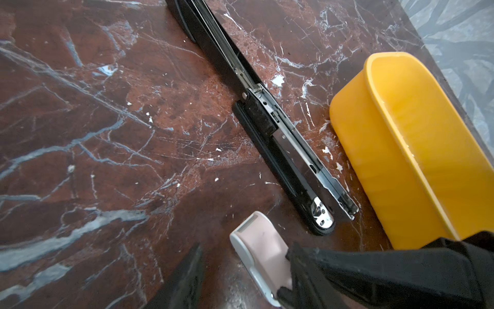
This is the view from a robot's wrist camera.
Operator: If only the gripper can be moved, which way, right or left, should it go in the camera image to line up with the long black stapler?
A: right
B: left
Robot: A
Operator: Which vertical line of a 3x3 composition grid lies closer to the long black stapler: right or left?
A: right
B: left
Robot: A
